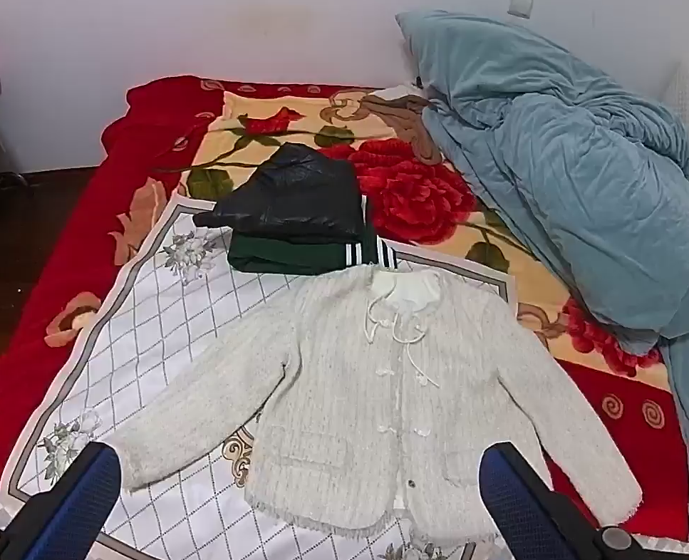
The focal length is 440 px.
1. What depth does the camera see point column 20, row 312 at? I need it in mm.
1166 millimetres
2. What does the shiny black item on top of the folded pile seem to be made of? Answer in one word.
Leather
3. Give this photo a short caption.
Clothes being folded on a bed
4. How far back from the lens is the crumpled blue duvet near column 580, row 177? I need it in mm.
745 millimetres
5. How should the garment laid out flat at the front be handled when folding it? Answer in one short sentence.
Fold the sleeves in gently, taking care not to snag the frayed hem or the neck ties.
6. point column 244, row 539 further than 320 millimetres from cam
Reply YES or NO.
YES
7. Guess how far the white tweed jacket near column 366, row 405 is from the lens. I need it in mm.
707 millimetres
